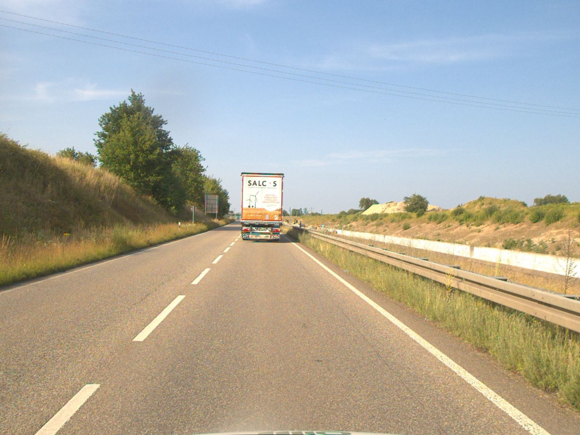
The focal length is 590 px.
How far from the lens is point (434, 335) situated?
801 centimetres

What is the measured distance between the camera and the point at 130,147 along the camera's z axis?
59242 millimetres

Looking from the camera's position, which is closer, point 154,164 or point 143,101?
point 154,164

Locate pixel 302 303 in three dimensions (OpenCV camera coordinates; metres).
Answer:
(0.23, 1.52, 10.88)

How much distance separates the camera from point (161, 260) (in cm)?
2088

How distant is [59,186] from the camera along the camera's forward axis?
1372 inches

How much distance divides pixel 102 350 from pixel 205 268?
36.2 ft

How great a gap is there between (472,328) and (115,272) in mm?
11665

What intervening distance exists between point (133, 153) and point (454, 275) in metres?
53.3

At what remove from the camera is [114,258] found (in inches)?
870

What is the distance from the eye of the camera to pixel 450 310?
872 cm

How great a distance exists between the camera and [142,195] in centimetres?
6130

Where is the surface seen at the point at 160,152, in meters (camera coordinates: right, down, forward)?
(-13.53, -6.47, 60.97)

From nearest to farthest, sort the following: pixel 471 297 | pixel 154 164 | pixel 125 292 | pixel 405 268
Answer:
pixel 471 297
pixel 405 268
pixel 125 292
pixel 154 164

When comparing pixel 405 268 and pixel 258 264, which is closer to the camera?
pixel 405 268

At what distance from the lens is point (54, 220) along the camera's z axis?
27.3 metres

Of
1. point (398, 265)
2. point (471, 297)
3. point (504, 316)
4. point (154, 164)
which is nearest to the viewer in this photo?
point (504, 316)

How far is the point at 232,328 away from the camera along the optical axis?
8.29 m

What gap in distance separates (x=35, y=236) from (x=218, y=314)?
16.4 m

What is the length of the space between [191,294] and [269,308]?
2.34 m

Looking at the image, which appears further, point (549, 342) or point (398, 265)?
point (398, 265)

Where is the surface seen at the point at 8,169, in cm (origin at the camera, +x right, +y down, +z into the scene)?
(-1434, -230, 2937)

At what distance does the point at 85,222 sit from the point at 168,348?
2818 cm
